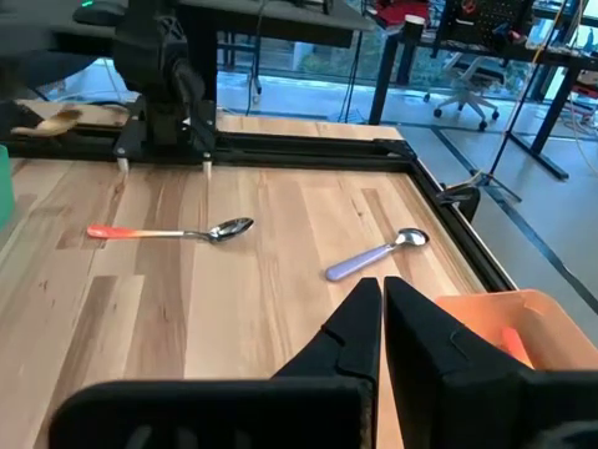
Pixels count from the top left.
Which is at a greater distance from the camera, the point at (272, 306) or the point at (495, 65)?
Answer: point at (495, 65)
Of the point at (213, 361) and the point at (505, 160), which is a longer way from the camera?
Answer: point at (505, 160)
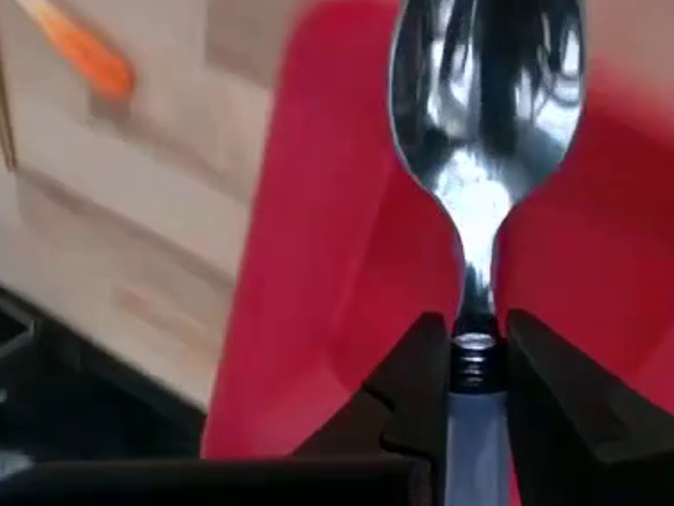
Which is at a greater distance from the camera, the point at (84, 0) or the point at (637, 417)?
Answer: point at (84, 0)
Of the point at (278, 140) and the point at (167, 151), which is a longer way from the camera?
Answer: point at (167, 151)
